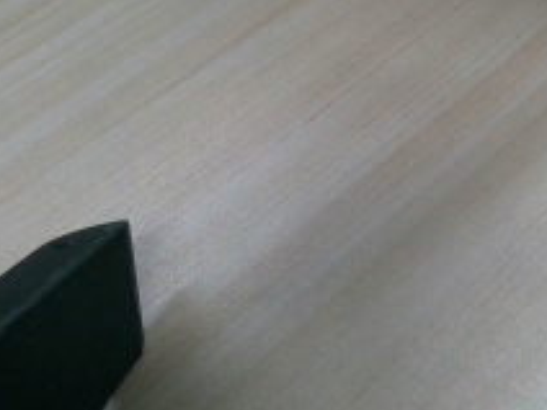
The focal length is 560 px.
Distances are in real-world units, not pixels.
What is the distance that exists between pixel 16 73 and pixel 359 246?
0.293 feet

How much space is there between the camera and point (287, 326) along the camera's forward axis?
4.05 inches

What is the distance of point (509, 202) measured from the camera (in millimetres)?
107

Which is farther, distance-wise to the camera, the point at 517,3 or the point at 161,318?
the point at 517,3

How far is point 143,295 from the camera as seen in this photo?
10.9 centimetres

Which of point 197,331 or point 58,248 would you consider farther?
point 197,331

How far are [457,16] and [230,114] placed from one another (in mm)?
59

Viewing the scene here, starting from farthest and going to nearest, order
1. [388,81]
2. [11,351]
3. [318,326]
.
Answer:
1. [388,81]
2. [318,326]
3. [11,351]

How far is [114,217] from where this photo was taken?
11.8 centimetres

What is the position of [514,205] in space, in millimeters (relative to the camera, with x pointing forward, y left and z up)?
(106, -48, 0)

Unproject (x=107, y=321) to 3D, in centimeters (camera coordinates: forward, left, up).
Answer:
(7.9, 2.2, -1.5)

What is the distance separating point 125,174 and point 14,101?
0.034 metres

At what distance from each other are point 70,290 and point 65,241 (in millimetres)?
13

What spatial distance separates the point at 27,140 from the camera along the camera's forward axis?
0.424 feet

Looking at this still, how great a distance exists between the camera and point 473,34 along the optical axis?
4.98 inches

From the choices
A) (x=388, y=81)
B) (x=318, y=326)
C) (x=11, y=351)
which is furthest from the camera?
(x=388, y=81)

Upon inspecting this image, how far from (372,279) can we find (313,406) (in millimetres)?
25

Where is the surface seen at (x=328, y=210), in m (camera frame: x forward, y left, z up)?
(0.112, -0.011, -0.001)

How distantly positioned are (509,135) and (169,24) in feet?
0.275

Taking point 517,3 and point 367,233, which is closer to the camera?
point 367,233

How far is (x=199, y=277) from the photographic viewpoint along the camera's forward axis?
11.0cm

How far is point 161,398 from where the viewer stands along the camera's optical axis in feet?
0.331

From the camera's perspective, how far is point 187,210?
0.116 metres
